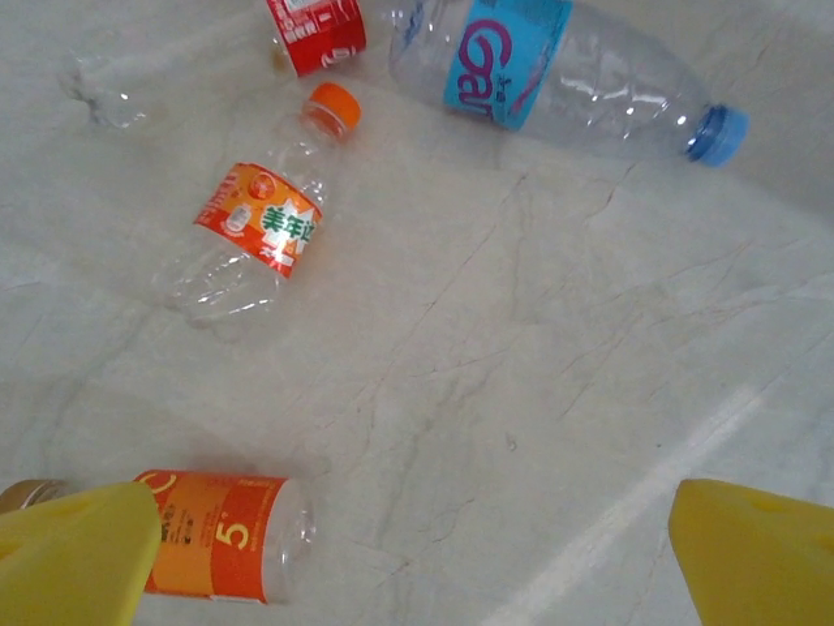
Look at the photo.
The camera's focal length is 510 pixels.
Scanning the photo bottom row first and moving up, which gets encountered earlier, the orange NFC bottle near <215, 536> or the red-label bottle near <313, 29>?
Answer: The orange NFC bottle.
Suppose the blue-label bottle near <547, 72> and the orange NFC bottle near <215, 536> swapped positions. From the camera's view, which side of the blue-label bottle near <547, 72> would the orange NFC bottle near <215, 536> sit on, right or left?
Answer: Right.
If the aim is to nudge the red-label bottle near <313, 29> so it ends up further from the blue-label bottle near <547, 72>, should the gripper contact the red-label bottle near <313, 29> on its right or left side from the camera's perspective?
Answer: Right.
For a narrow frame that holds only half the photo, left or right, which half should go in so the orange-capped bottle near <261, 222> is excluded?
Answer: Right.
